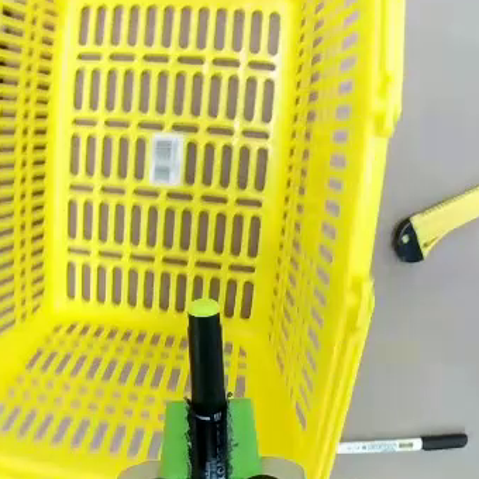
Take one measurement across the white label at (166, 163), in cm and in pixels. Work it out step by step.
Actual size: about 4.1 cm
Edge pixels: (166, 134), (166, 185)
Size in pixels = 185 - 134 = 51 px
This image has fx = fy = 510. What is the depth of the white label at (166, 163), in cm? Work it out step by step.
Depth = focal length * actual size / size in pixels = 510 * 4.1 / 51 = 41.0 cm
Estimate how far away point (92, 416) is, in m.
0.325
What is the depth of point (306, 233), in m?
0.303
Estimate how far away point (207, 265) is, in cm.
41.9
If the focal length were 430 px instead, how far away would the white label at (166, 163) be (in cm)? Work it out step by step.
Depth = focal length * actual size / size in pixels = 430 * 4.1 / 51 = 34.6 cm
